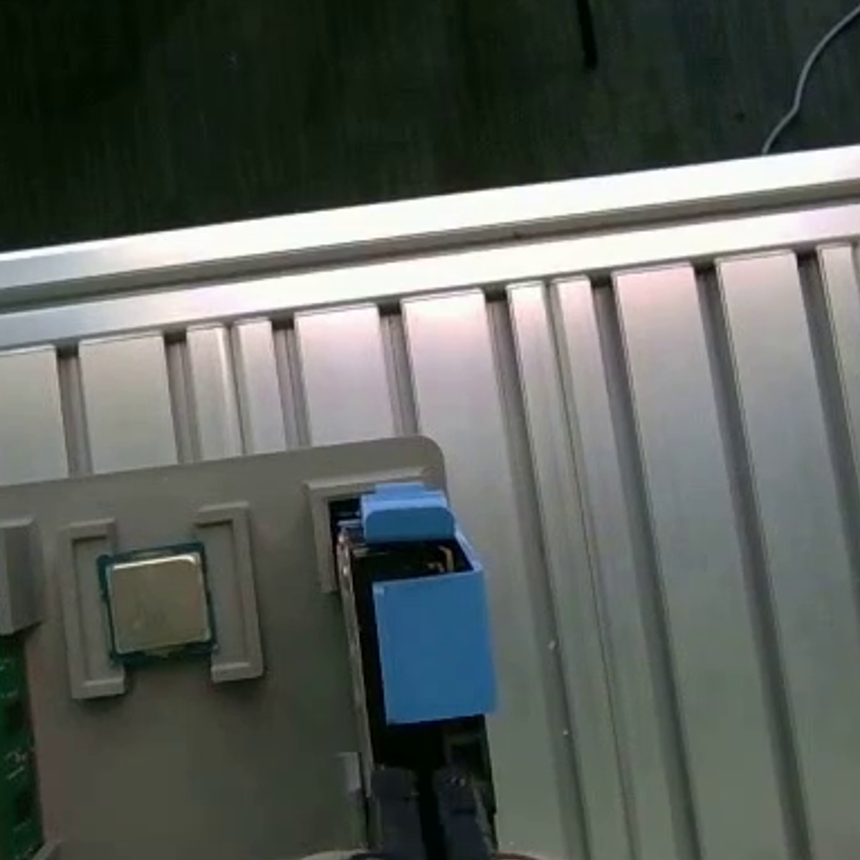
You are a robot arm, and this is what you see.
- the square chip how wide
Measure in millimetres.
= 35
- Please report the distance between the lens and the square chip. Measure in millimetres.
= 297
